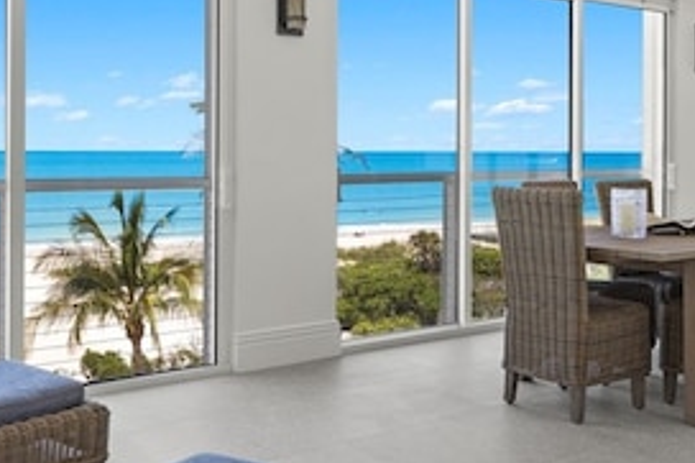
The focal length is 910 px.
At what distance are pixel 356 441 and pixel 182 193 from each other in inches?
69.4

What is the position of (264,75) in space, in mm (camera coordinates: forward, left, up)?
(5039, 470, 877)

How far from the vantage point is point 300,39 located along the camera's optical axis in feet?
17.0

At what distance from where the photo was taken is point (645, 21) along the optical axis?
7.65m

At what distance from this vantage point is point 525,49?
23.3 feet

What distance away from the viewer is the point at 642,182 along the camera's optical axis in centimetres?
604

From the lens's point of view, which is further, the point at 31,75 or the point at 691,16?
the point at 691,16

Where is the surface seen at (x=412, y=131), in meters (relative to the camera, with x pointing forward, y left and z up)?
(6.67, -0.46, 0.73)

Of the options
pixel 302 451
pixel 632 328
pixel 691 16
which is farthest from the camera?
pixel 691 16

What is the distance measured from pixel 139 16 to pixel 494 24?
264cm

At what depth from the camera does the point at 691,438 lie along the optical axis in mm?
4125

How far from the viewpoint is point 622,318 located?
4.42 metres

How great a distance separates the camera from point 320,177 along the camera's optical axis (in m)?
5.38

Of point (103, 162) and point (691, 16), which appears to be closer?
point (103, 162)

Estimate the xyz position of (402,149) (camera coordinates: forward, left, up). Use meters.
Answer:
(6.52, -0.38, 0.59)

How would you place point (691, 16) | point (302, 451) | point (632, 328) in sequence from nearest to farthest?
point (302, 451) → point (632, 328) → point (691, 16)

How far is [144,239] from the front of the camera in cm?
488

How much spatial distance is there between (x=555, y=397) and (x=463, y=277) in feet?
5.62

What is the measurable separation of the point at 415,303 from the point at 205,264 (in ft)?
5.91

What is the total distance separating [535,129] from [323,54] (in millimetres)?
2479

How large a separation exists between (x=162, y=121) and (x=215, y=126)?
35 centimetres

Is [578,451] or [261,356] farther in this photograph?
[261,356]

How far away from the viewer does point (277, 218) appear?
5175 mm
